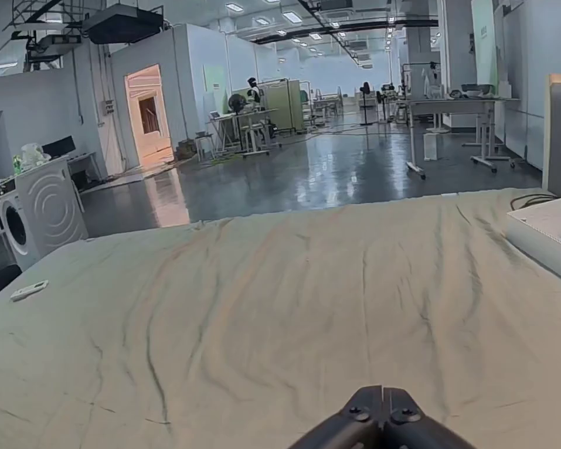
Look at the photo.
the spot at pixel (354, 163) observed depth: 3.97m
distance from camera to the spot at pixel (285, 172): 4.21m
sensor-to-spot at pixel (222, 149) distance: 6.60m
